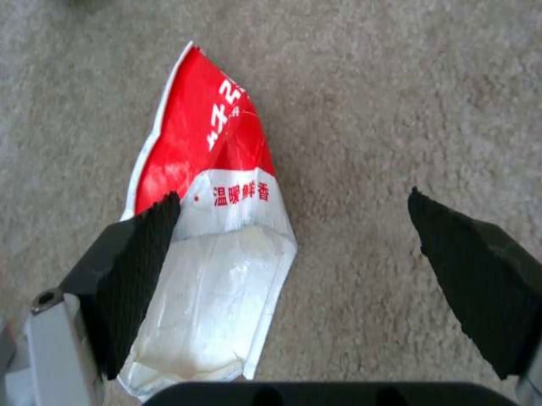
What distance is there between point (335, 133) and point (449, 245) (centimeters)?
8.4 cm.
How much further away from here is point (246, 80) than point (449, 245) (centimeters)?
8.2 cm.
How far away does point (93, 283) sit from the point where this was shot (centimeters)?
7.3 cm.
